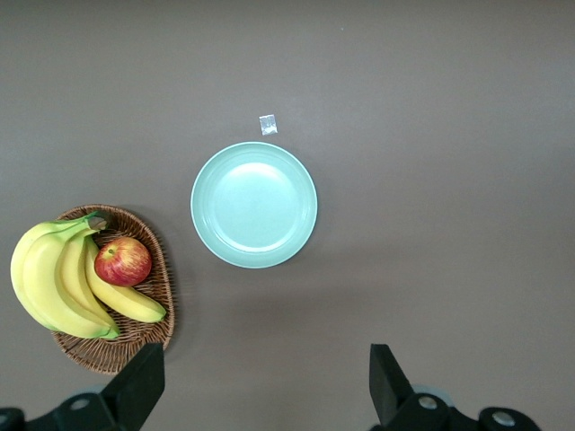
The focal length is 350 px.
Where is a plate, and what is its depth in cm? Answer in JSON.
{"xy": [254, 197], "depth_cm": 56.0}
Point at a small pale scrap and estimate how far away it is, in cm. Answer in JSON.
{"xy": [268, 120], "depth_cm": 55.4}
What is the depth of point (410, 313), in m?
0.584
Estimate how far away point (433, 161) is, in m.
0.559
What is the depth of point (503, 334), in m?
0.587
